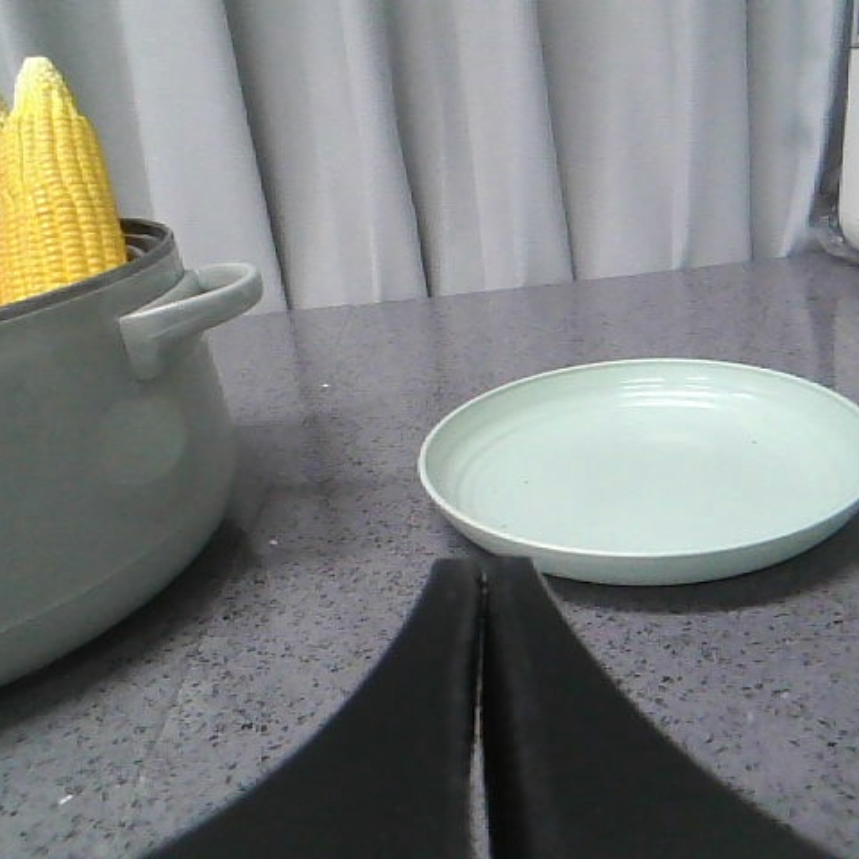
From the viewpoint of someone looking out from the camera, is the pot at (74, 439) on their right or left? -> Left
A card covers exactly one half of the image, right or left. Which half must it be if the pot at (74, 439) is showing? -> Right
